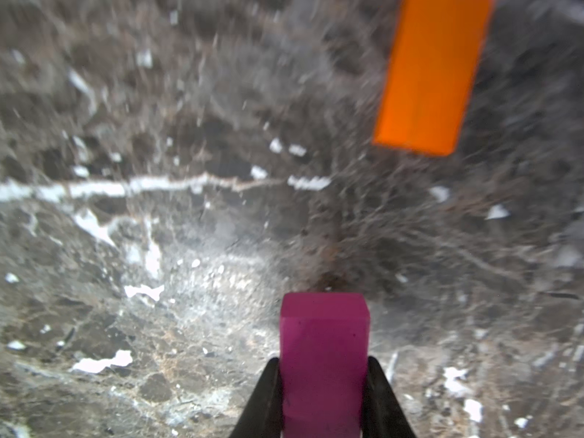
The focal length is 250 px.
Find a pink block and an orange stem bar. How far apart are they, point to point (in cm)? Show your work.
Pink block: at (324, 334), depth ≈ 7.8 cm
Orange stem bar: at (433, 75), depth ≈ 8.8 cm
Offset across the image ≈ 9.1 cm
Depth offset = 8.8 − 7.8 = 1.0 cm
Straight-line distance = √(offset across the image² + depth offset²) = √(9.1² + 1.0²) = 9.2 cm
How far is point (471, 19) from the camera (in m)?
0.085
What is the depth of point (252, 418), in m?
0.065
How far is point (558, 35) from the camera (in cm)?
9.9
